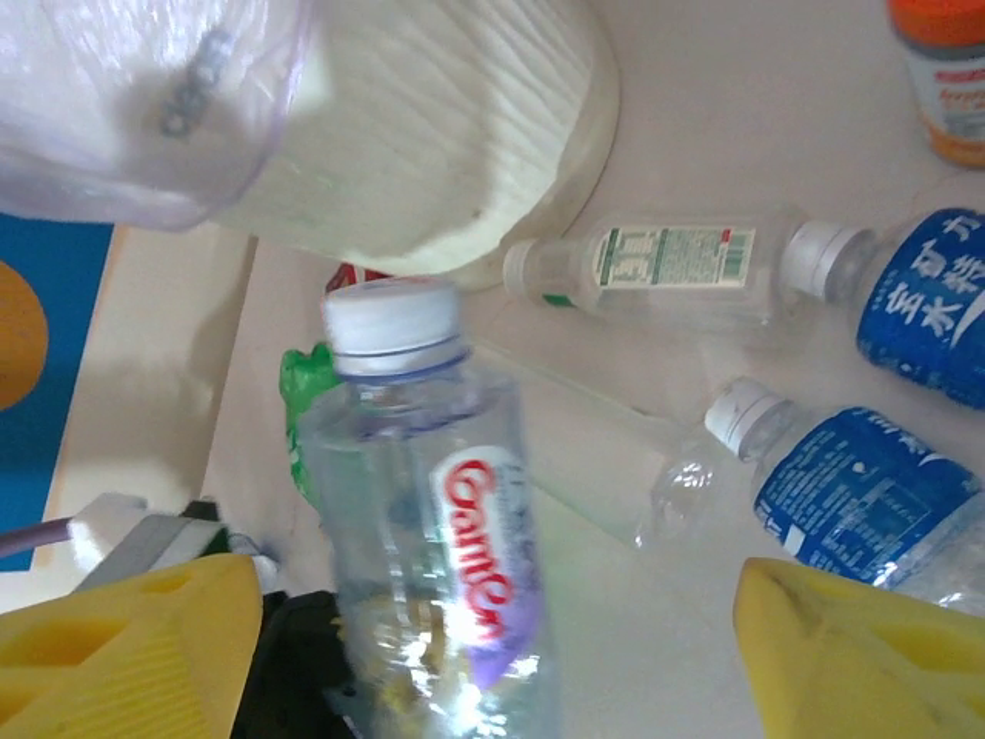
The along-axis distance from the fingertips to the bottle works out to 3.4 centimetres.
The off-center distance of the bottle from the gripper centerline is 1.3 centimetres to the left.
